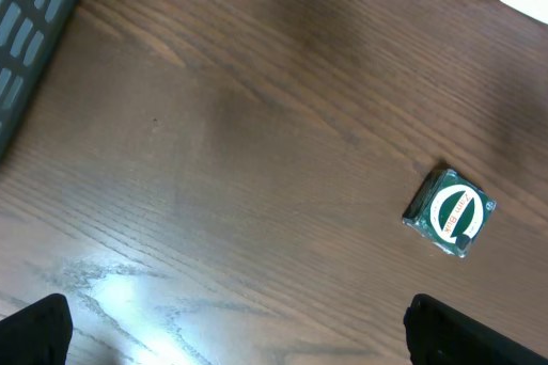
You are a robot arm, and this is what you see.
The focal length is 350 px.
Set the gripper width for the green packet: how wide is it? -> 66 mm
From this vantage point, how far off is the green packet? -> 326 mm
